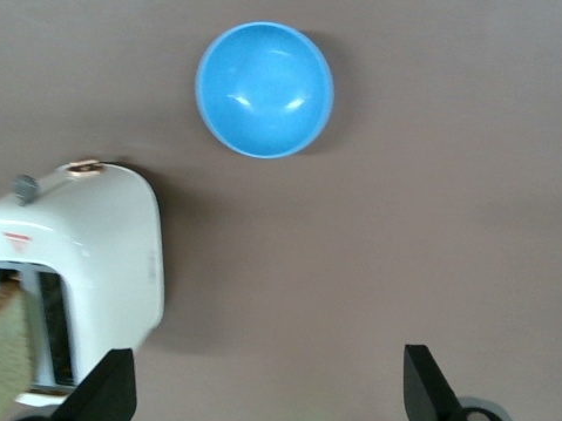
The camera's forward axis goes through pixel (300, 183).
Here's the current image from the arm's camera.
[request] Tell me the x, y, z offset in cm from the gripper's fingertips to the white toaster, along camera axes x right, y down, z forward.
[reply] [-19.5, -1.8, 25.1]
